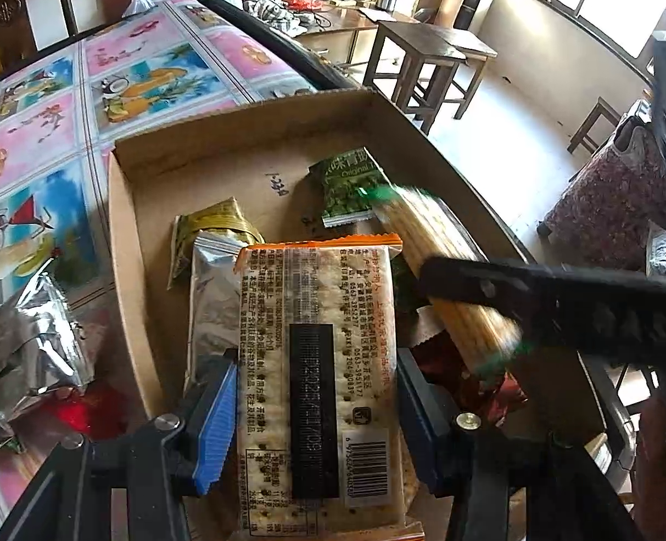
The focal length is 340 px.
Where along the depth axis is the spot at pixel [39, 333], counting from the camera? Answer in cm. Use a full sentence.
The camera sees the spot at pixel [39, 333] at a depth of 11.1 centimeters.
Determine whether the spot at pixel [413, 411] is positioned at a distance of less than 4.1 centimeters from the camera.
no
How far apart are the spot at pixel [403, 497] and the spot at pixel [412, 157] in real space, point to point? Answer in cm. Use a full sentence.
In the real scene, the spot at pixel [403, 497] and the spot at pixel [412, 157] are separated by 21.6 centimeters, point to point.
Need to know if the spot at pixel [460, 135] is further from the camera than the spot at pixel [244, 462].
yes
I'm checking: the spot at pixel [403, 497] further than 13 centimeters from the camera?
no
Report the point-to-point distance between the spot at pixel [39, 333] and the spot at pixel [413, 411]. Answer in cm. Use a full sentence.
Taking depth into account, the spot at pixel [39, 333] and the spot at pixel [413, 411] are 16.0 centimeters apart.
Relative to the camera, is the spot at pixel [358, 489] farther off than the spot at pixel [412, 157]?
no
